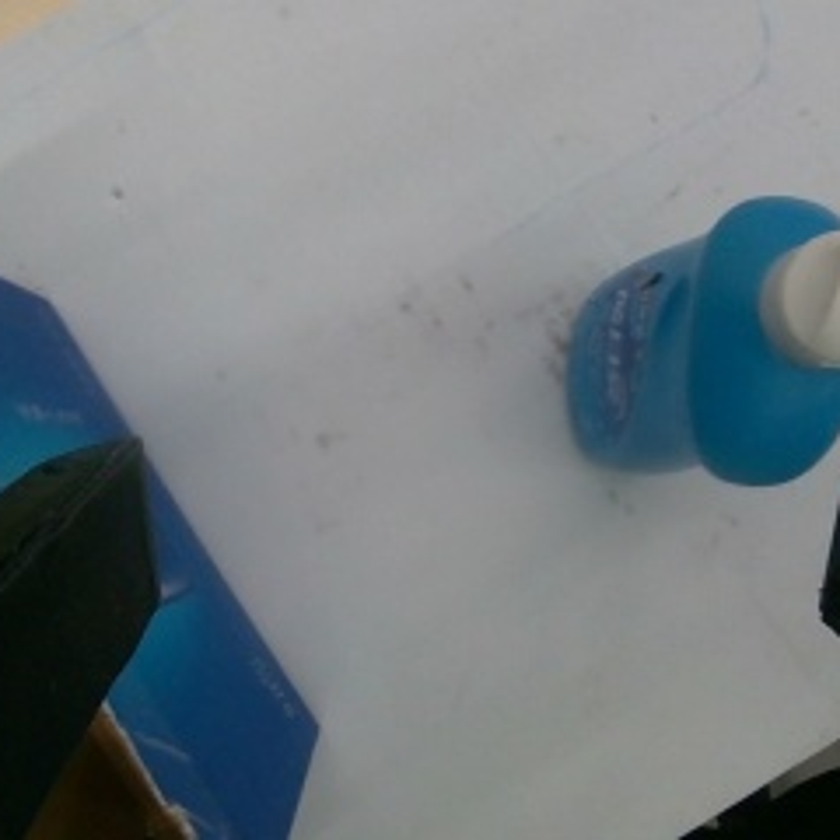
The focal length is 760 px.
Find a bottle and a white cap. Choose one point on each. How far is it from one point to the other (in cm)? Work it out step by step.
Bottle: pixel (733, 334), depth ≈ 20.4 cm
White cap: pixel (834, 285), depth ≈ 17.7 cm
Difference across the image ≈ 1.5 cm
Depth difference = 20.4 − 17.7 = 2.7 cm
Total distance = √(difference across the image² + depth difference²) = √(1.5² + 2.7²) = 3.1 cm
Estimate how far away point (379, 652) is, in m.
0.365
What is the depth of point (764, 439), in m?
0.211
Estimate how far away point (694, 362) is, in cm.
21.7
